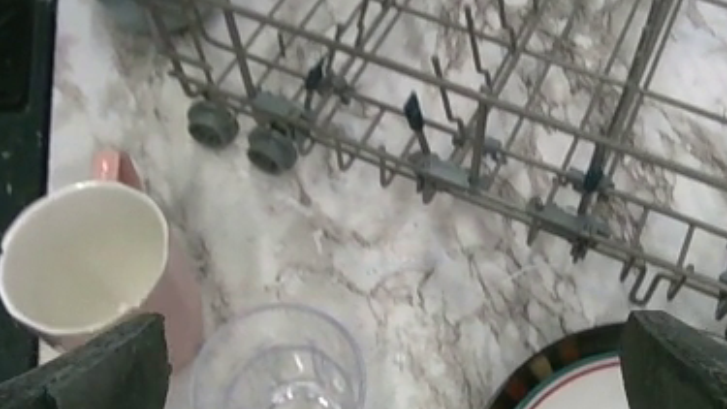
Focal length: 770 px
how far do I still have to push forward to be even with the pink mug
[A] 47 mm [B] 173 mm [C] 90 mm [D] 329 mm
-> [B] 173 mm
Relative to where the hand is now, is the pink mug left or right?
[A] left [B] right
-> [A] left
